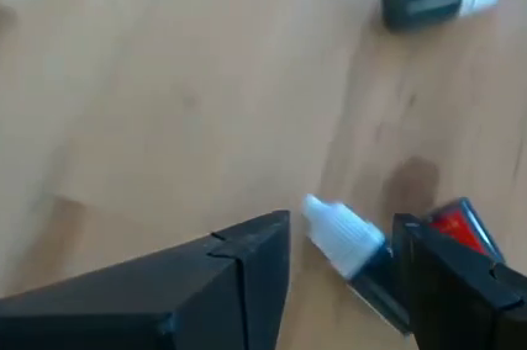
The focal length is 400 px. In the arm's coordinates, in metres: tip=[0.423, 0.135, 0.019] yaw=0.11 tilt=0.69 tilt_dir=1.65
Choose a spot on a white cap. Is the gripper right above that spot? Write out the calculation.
White cap: pixel (346, 243)
Spot straight below the gripper: (345, 228)
Gap right in the image: about 0.001 m
Gap up in the image: about -0.004 m
Image right, in the arm's axes = (cos(yaw), sin(yaw)) = (cos(0.11), sin(0.11)) = (0.994, 0.110)
Image up, in the arm's axes = (-sin(yaw), cos(yaw)) = (-0.110, 0.994)
Move = gap right * image right + gap up * image up = 0.001 * (0.994, 0.110) + (-0.004) * (-0.110, 0.994) = (0.001, -0.004) m
Target = tip + move = (0.423, 0.135) + (0.001, -0.004) = (0.424, 0.131) m
Length of the move = sqrt(0.001^2 + (-0.004)^2) = 0.004 m
Lined up (within 0.02 m)? 0.004 < 0.02, so yes
